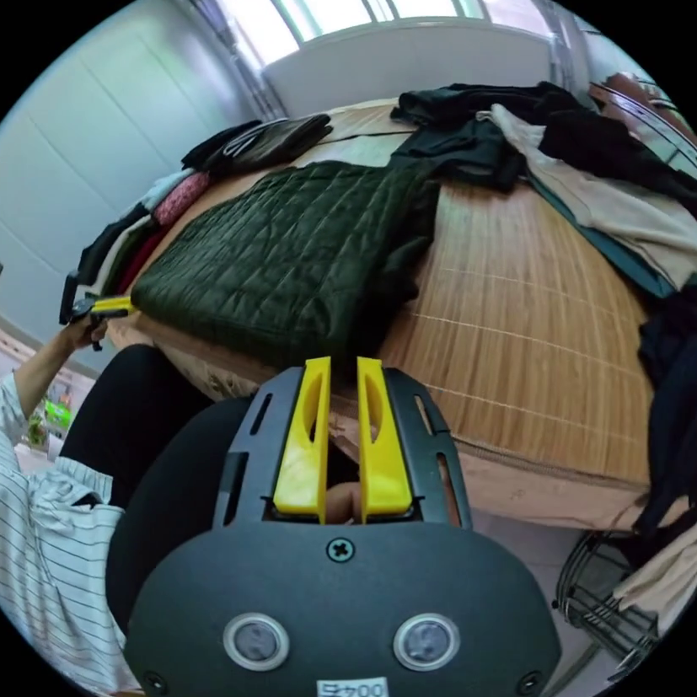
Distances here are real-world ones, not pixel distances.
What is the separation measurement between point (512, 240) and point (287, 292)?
0.337 metres

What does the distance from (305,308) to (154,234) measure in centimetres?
118.0

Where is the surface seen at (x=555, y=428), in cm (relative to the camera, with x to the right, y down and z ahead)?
(20.3, 7.1, 16.7)

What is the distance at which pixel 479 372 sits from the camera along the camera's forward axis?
0.221 metres

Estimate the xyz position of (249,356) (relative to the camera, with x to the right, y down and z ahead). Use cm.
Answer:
(-14.0, 0.9, 31.9)

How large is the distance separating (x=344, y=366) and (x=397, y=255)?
142mm

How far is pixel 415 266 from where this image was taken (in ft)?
1.032

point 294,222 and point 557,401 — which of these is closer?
point 557,401

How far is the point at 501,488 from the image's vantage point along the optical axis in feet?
0.647

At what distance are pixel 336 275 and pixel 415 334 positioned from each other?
0.372 feet

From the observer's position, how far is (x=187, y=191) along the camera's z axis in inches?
35.49

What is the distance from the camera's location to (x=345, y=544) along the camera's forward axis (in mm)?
43

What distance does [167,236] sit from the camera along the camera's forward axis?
85.5 cm

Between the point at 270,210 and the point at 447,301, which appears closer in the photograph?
the point at 447,301

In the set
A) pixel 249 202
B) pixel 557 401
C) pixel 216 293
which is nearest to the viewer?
pixel 557 401

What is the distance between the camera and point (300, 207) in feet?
1.353

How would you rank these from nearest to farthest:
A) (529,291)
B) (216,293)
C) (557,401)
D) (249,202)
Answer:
(557,401), (529,291), (216,293), (249,202)

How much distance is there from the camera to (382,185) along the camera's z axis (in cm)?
34.1

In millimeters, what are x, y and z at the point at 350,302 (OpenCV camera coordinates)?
(2, -46, 235)

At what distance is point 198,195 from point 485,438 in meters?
1.497

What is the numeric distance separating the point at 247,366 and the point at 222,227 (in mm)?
388

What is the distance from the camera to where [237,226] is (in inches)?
17.89
